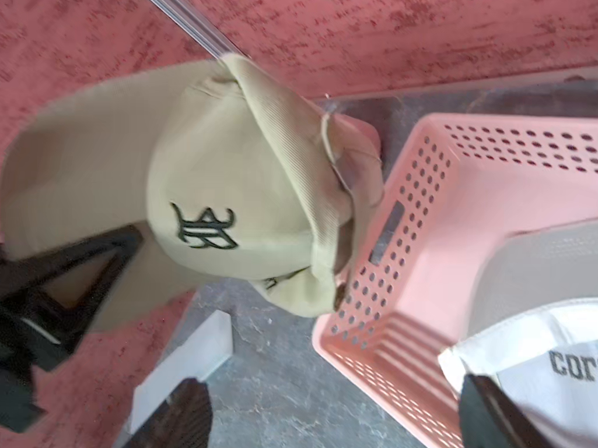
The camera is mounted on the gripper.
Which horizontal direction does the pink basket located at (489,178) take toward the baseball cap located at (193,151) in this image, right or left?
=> left
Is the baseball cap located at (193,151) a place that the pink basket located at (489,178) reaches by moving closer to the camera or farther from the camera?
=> closer
